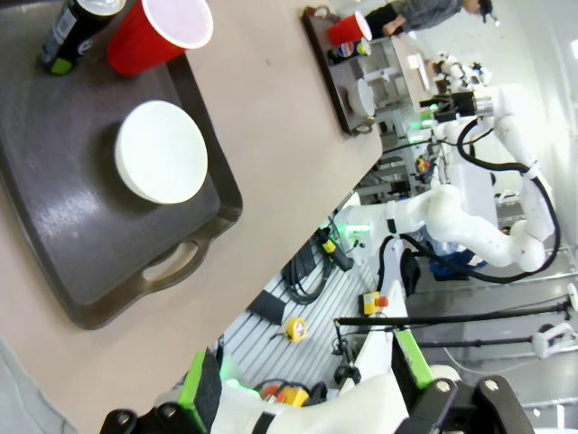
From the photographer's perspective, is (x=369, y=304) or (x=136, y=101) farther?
(x=369, y=304)

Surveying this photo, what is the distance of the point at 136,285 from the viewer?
32.4 cm

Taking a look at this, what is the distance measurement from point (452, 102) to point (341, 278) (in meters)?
0.655

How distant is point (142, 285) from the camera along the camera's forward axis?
325 mm

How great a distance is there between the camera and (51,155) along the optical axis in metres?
0.260

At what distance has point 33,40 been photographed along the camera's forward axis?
23.1 cm

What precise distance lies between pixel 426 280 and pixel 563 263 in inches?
79.44

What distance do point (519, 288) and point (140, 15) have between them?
4.614 metres

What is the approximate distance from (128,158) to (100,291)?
0.457 ft

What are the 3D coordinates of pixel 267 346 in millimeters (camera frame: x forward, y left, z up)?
(729, 49, -292)

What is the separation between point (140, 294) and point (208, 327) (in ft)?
0.422

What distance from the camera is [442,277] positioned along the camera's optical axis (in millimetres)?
3873

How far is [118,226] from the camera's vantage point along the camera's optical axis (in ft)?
1.059

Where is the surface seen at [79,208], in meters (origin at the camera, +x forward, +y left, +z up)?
(0.285, 0.211, 0.014)

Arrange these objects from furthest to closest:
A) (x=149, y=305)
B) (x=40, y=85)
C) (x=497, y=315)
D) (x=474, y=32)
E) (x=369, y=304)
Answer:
(x=474, y=32) > (x=369, y=304) > (x=497, y=315) > (x=149, y=305) > (x=40, y=85)

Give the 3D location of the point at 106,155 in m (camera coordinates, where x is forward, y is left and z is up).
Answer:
(0.315, 0.200, 0.072)

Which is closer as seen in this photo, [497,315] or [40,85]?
[40,85]

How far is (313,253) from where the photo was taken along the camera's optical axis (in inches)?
37.25

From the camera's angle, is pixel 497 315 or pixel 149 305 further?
pixel 497 315

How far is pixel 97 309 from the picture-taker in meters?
0.283

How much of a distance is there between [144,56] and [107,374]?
0.342 meters

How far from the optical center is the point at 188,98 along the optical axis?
1.352ft

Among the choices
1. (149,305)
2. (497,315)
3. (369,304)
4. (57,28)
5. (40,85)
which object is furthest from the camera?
(369,304)
